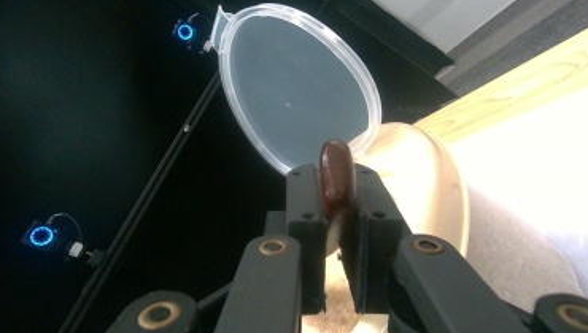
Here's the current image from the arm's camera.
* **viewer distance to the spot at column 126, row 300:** 1.071 m
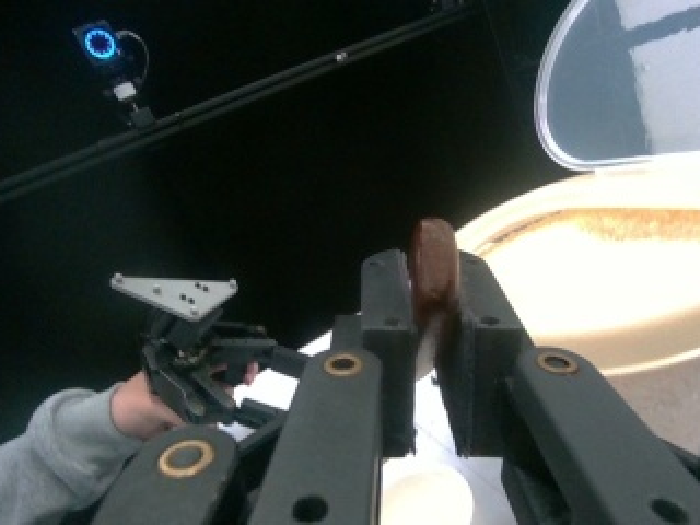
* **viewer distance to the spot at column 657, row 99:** 0.269 m
